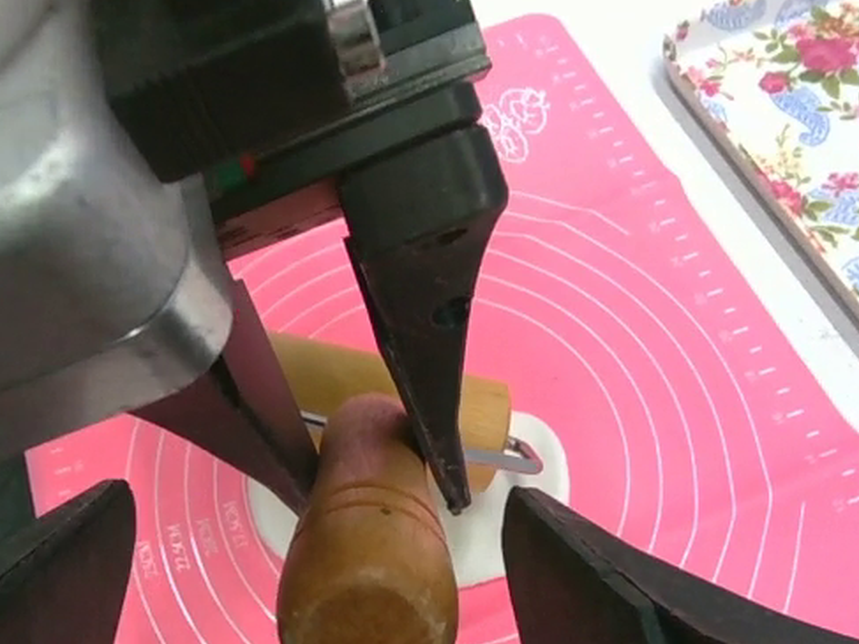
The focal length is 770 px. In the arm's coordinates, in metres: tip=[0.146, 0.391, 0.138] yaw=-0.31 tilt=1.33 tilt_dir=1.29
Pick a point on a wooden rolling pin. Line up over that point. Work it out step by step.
Wooden rolling pin: pixel (367, 591)
Spot straight below the gripper: (317, 500)
Gap right in the image ≈ 0.012 m
Gap up in the image ≈ -0.024 m
Image right, in the arm's axes = (cos(yaw), sin(yaw)) = (cos(-0.31), sin(-0.31)) = (0.952, -0.305)
Image up, in the arm's axes = (-sin(yaw), cos(yaw)) = (0.305, 0.952)
Move = gap right · image right + gap up · image up = 0.012 · (0.952, -0.305) + (-0.024) · (0.305, 0.952) = (0.004, -0.027) m
Goal = tip + move = (0.146, 0.391) + (0.004, -0.027) = (0.150, 0.364) m
Length of the move = √(0.004² + (-0.027)²) = 0.027 m
Lined up already (within 0.02 m)? 0.027 ≥ 0.02, so no
